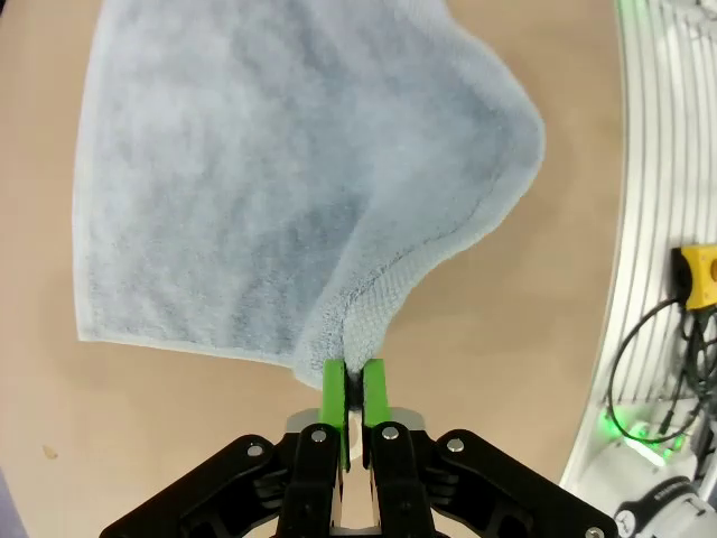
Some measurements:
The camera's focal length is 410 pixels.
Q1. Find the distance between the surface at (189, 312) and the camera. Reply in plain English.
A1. Looking through the camera, the surface at (189, 312) is about 278 millimeters away.

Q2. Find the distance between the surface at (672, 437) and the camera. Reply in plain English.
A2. Looking through the camera, the surface at (672, 437) is about 402 millimeters away.

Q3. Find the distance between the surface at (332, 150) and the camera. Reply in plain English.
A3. Looking through the camera, the surface at (332, 150) is about 265 millimeters away.

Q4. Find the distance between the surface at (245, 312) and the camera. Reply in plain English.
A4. Looking through the camera, the surface at (245, 312) is about 279 millimeters away.

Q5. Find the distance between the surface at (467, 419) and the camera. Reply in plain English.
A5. Looking through the camera, the surface at (467, 419) is about 299 millimeters away.

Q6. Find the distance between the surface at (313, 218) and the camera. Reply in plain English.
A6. Looking through the camera, the surface at (313, 218) is about 271 millimeters away.

